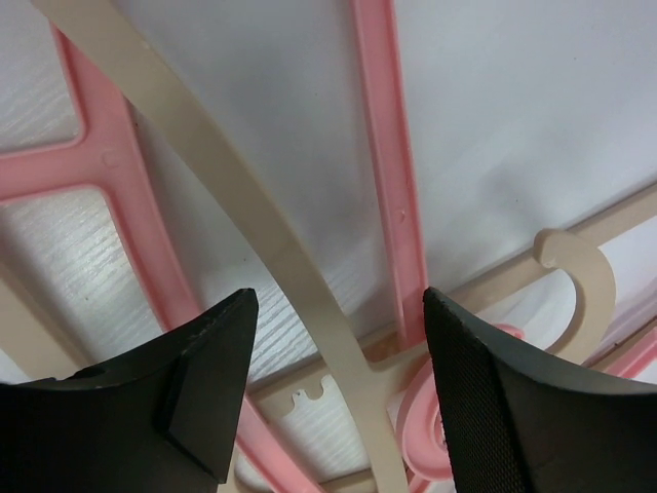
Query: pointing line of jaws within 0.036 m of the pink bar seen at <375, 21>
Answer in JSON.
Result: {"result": false}
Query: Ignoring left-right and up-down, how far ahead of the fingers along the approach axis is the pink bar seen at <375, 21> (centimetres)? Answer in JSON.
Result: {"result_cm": 7.8}
